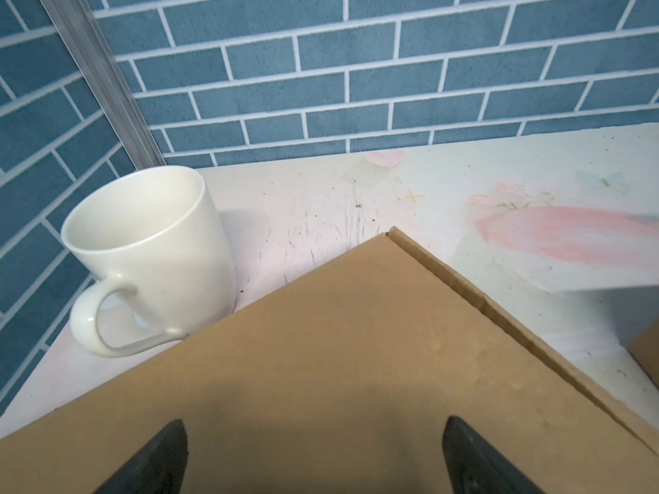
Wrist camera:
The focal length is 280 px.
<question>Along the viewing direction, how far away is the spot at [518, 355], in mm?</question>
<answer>132</answer>
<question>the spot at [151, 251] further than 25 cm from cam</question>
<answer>No</answer>
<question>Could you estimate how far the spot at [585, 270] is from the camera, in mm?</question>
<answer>235</answer>
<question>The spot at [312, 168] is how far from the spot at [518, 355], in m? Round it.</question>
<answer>0.32</answer>
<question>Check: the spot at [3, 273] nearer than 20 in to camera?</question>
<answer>Yes</answer>
